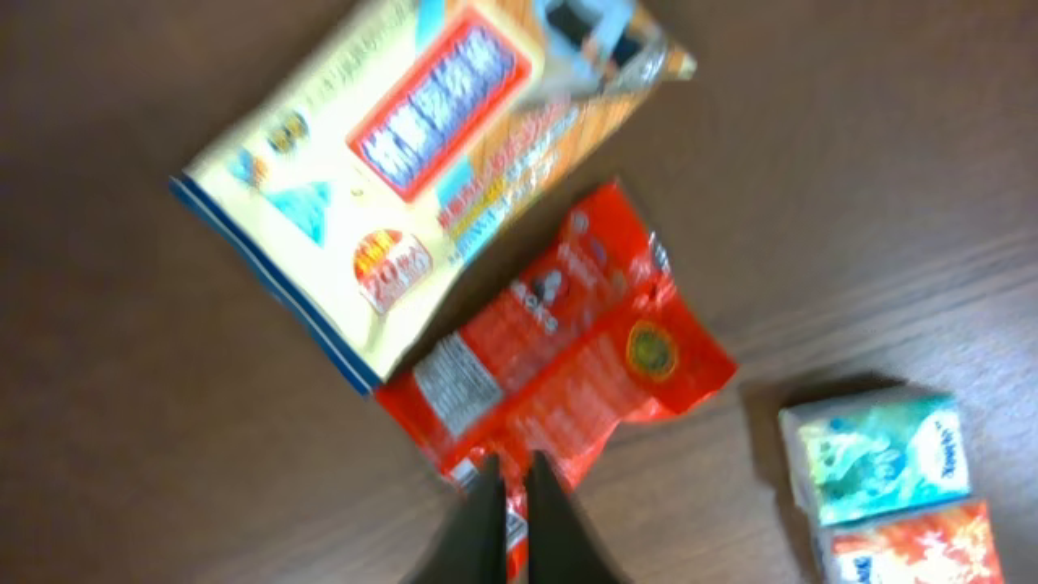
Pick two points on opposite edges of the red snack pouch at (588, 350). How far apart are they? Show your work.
Actual span ≈ 14.5 cm
Edge pixels: (448, 478), (670, 277)
Span in pixels = √((670 - 448)² + (478 - 277)²) = 299 px
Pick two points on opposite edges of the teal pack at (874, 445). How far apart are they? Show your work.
Actual span ≈ 5.5 cm
Edge pixels: (866, 395), (886, 512)
Span in pixels = √((886 - 866)² + (512 - 395)²) = 119 px
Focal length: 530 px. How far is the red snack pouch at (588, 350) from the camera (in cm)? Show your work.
Depth = focal length × actual span / span in pixels = 530 × 14.5 / 299 = 25.7 cm
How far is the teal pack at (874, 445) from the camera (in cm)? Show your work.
Depth = focal length × actual span / span in pixels = 530 × 5.5 / 119 = 24.5 cm
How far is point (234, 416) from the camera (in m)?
0.278
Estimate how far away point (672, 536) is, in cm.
27.9
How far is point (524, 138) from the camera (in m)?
0.235
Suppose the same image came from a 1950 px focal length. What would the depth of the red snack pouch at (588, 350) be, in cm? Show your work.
Depth = focal length × actual span / span in pixels = 1950 × 14.5 / 299 = 94.6 cm
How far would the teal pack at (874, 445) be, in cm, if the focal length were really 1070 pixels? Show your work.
Depth = focal length × actual span / span in pixels = 1070 × 5.5 / 119 = 49.5 cm
